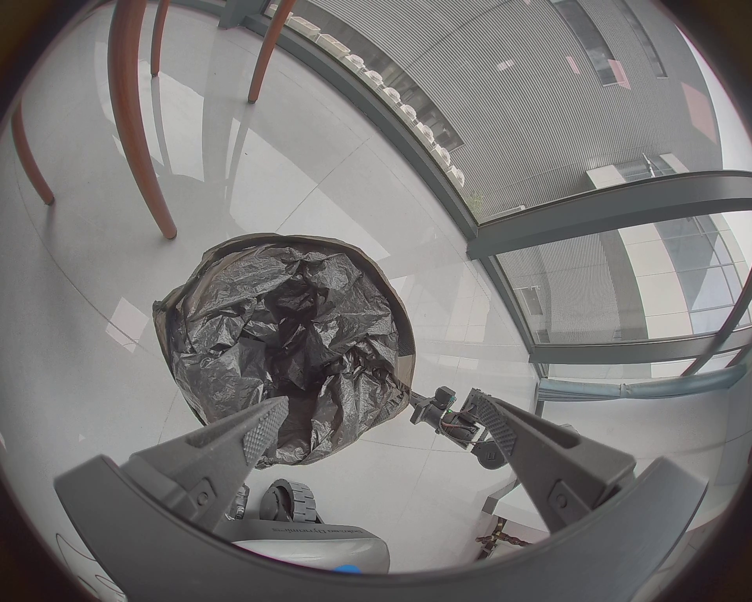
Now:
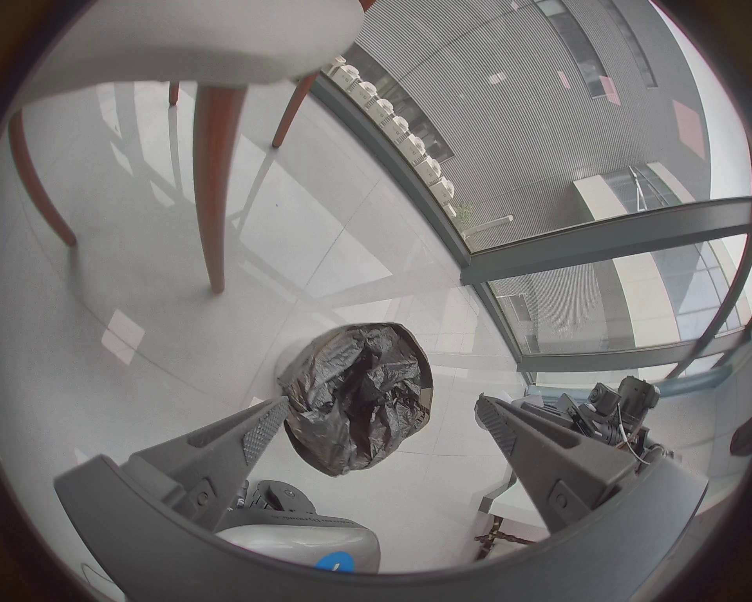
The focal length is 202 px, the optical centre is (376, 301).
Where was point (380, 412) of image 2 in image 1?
[333, 384]
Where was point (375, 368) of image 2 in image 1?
[324, 317]
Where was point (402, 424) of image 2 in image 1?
[367, 406]
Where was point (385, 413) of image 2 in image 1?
[339, 386]
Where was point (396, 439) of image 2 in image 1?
[352, 426]
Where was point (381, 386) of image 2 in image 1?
[331, 343]
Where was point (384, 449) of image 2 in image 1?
[329, 439]
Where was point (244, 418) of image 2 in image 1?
on the gripper
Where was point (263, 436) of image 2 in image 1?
on the gripper
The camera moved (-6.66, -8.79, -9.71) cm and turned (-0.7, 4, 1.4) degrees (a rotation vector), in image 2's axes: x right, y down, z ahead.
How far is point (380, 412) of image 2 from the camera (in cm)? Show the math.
Match in image 1: (333, 384)
Lens distortion: too large to triangulate
Estimated depth ≈ 29.5 cm
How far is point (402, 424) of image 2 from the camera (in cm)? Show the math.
Match in image 1: (367, 406)
Lens distortion: too large to triangulate
Estimated depth ≈ 28.9 cm
